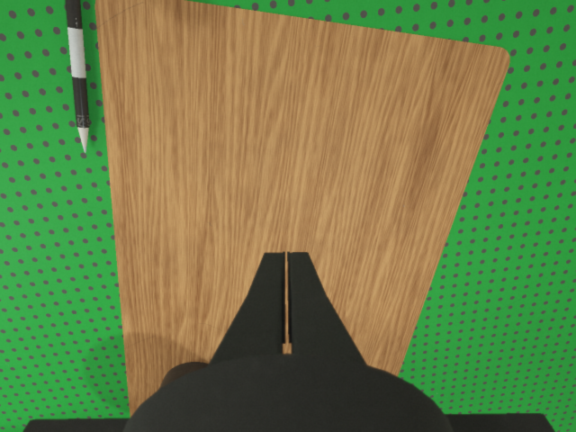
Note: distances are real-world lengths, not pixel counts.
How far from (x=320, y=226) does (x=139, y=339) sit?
0.589ft

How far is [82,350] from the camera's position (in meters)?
0.309

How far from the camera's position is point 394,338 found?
0.323m

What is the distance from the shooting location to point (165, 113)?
0.751 feet

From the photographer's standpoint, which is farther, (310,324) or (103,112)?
(103,112)

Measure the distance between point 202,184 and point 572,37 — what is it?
248 millimetres

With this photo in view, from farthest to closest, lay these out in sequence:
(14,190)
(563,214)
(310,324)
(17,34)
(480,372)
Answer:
(480,372), (563,214), (14,190), (17,34), (310,324)

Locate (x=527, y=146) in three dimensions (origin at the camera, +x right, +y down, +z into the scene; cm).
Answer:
(16.4, -4.8, 25.2)

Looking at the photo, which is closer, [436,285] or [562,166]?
[562,166]

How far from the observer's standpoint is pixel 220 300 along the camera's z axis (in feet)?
0.964

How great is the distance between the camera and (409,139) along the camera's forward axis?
0.245 meters

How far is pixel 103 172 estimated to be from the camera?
243mm

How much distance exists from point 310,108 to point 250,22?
6.0 centimetres

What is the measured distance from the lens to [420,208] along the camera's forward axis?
268mm

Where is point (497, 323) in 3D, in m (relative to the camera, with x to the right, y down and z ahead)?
(0.183, 0.094, 0.322)

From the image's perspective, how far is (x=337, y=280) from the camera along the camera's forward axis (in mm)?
292

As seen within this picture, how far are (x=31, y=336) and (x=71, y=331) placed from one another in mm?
33

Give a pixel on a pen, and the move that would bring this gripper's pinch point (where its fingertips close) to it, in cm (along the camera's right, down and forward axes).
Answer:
(78, 67), offset (-11.8, -10.0, 8.5)
